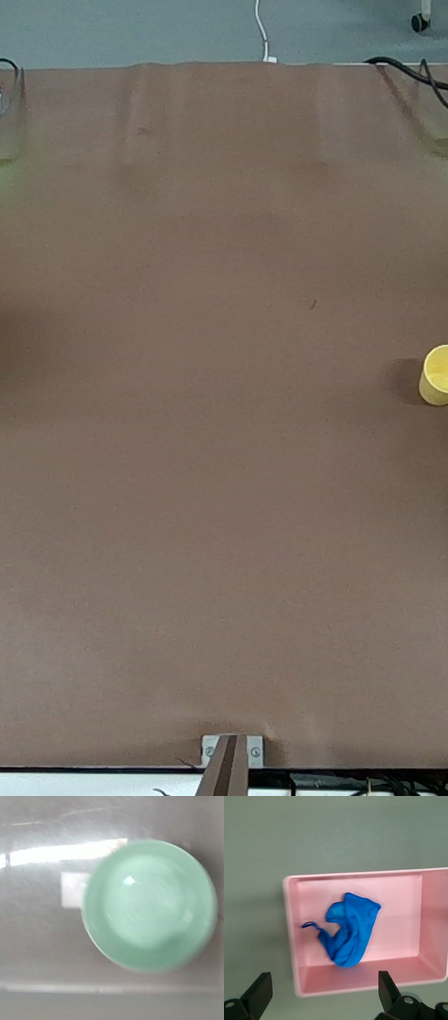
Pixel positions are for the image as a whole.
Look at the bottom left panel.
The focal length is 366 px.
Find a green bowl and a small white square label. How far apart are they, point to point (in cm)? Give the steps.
Green bowl: at (152, 905), depth ≈ 37.4 cm
Small white square label: at (74, 887), depth ≈ 37.1 cm
Difference in the image plane ≈ 8.0 cm
Depth difference = 37.4 − 37.1 = 0.3 cm
Total distance = √(difference in the image plane² + depth difference²) = √(8.0² + 0.3²) = 8.0 cm
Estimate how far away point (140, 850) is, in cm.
36.0
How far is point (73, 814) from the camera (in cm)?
36.0
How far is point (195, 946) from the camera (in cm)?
36.4
